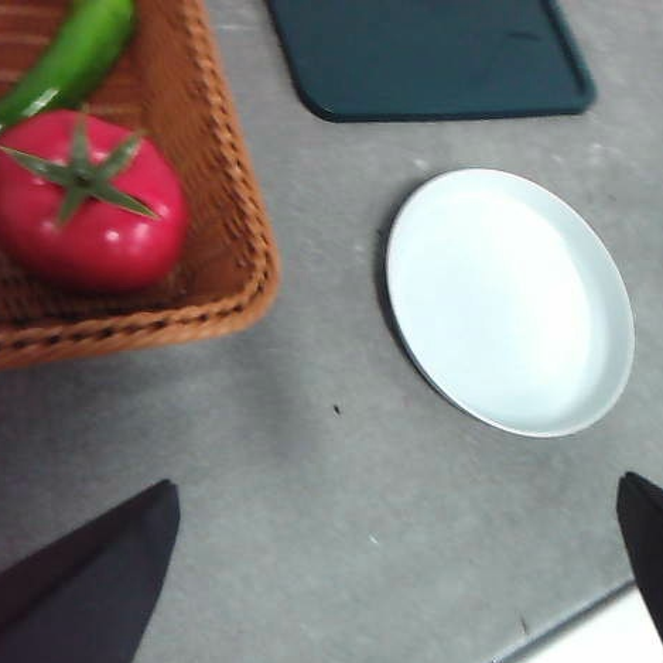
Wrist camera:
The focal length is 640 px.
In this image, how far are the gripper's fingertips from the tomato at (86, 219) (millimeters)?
207

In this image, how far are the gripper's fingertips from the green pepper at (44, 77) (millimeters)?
306

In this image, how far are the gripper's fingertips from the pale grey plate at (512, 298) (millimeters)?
330

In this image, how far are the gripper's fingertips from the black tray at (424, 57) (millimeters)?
432

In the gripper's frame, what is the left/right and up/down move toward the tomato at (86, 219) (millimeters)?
left by 130 and up by 25

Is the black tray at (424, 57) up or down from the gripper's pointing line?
up

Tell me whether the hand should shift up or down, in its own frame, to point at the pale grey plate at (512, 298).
down

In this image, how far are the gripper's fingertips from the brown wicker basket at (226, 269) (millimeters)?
223

